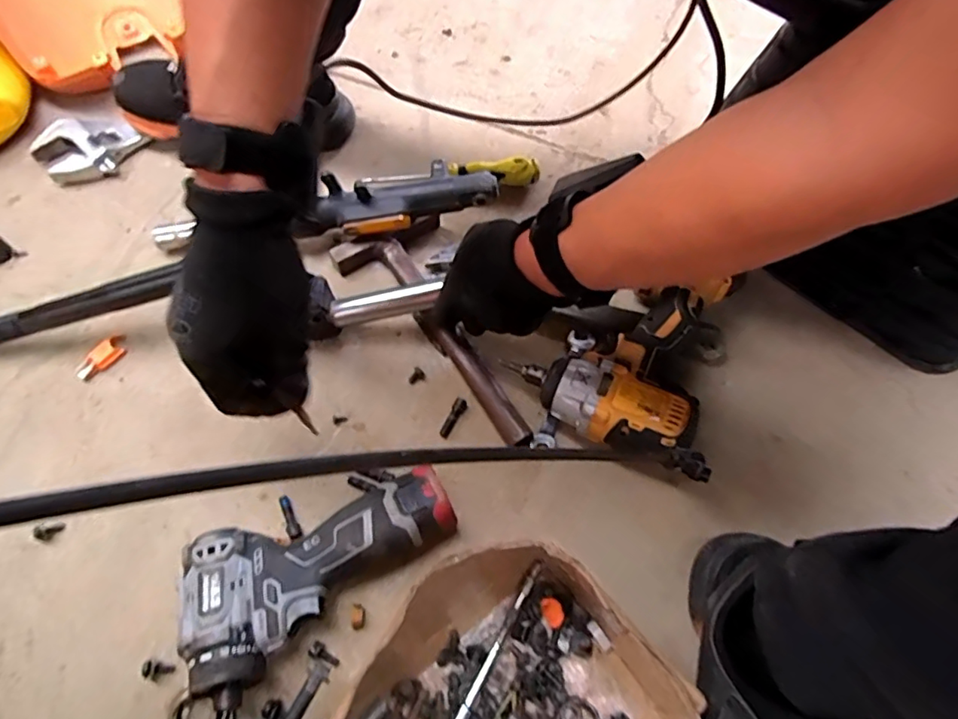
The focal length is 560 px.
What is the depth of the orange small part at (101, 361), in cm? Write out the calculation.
Opposite edges: (76, 375), (124, 338)
Actual size ≈ 5.8 cm
Size in pixels = √((124 − 76)² + (375 − 338)²) = 61 px
Depth = focal length × actual size ÷ size in pixels = 560 × 5.8 ÷ 61 = 53.2 cm
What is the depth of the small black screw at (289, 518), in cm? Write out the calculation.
Opposite edges: (280, 496), (297, 539)
Actual size ≈ 3.8 cm
Size in pixels = √((297 − 280)² + (539 − 496)²) = 46 px
Depth = focal length × actual size ÷ size in pixels = 560 × 3.8 ÷ 46 = 46.3 cm
